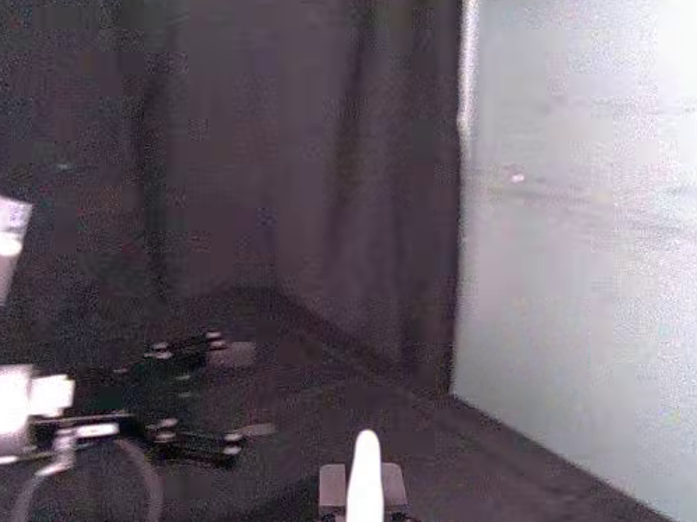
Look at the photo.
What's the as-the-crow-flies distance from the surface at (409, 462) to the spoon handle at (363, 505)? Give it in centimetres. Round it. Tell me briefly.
The surface at (409, 462) and the spoon handle at (363, 505) are 37 centimetres apart.
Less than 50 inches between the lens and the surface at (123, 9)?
Yes.
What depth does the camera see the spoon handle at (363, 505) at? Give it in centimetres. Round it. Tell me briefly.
The distance between the lens and the spoon handle at (363, 505) is 14 centimetres.
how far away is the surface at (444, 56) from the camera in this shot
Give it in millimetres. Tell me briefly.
From the lens, the surface at (444, 56) is about 835 millimetres away.
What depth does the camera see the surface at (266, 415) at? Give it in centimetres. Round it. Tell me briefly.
The surface at (266, 415) sits 55 centimetres from the camera.
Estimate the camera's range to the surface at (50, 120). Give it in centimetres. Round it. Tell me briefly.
The surface at (50, 120) appears at a camera distance of 68 centimetres.
